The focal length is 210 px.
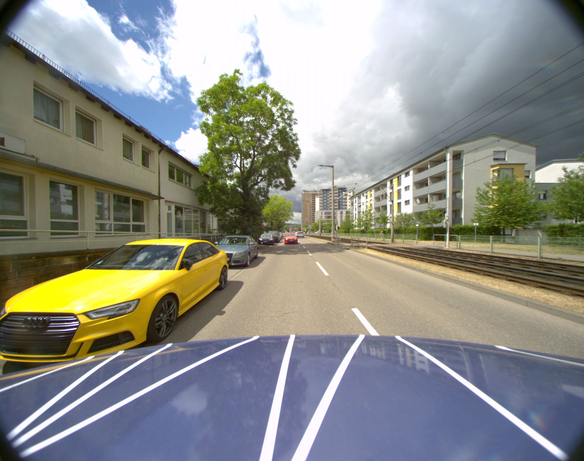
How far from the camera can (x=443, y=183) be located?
30.2 metres

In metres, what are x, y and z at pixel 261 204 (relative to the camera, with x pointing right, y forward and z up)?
(-2.66, 17.36, 2.40)

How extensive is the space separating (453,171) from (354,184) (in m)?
16.0

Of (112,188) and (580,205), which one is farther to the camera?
(580,205)

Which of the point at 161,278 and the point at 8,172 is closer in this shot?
the point at 161,278

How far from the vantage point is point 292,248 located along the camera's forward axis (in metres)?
20.1

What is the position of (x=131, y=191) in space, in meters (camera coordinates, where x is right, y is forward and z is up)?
(-8.26, 10.45, 2.11)

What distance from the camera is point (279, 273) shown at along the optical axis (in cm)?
821

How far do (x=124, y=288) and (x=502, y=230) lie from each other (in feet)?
132

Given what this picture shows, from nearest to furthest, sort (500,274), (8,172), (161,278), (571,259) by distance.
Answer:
1. (161,278)
2. (8,172)
3. (500,274)
4. (571,259)

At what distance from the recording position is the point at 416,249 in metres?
17.5

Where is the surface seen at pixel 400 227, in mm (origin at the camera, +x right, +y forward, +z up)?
(18096, 34623, 950)

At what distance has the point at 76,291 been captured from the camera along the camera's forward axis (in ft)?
9.24

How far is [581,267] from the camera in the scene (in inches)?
344

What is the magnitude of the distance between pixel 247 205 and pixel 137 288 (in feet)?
49.1

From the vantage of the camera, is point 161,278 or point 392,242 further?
point 392,242

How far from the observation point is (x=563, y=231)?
1713 centimetres

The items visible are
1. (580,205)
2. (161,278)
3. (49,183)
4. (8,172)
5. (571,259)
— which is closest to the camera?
(161,278)

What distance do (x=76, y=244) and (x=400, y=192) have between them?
47282 mm

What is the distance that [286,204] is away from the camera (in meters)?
46.3

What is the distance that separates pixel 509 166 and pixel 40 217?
145 feet

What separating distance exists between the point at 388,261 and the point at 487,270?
385 centimetres

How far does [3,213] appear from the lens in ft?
19.4
